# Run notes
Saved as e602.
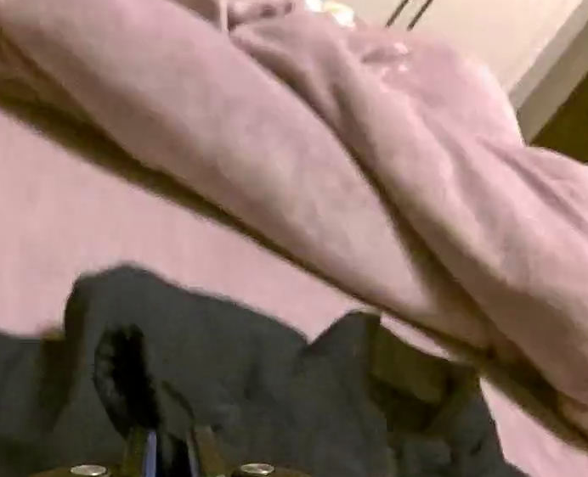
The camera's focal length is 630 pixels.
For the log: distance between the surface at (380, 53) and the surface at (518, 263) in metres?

Approximately 0.458 m

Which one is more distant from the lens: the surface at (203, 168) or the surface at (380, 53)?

The surface at (380, 53)

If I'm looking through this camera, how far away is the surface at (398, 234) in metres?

Approximately 0.576 m

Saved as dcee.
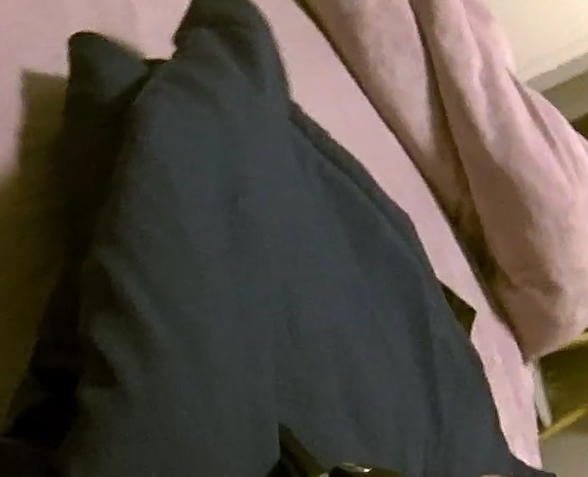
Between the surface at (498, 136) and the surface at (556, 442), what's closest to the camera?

The surface at (498, 136)

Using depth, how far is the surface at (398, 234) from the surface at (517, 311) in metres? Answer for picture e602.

Approximately 0.144 m

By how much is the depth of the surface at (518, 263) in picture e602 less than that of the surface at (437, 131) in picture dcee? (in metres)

0.190 m

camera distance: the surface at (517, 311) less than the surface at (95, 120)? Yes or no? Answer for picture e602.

No

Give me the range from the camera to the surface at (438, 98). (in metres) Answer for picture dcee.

Approximately 0.750 m

